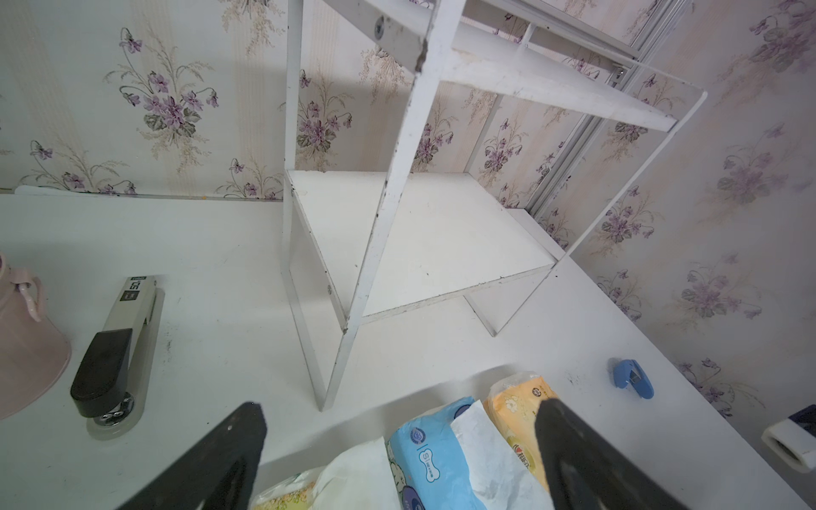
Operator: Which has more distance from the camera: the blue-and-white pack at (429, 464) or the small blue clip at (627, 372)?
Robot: small blue clip
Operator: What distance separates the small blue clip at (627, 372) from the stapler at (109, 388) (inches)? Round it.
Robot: 26
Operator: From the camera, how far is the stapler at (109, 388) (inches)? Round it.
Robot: 9
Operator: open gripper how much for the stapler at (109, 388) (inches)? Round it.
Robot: 2
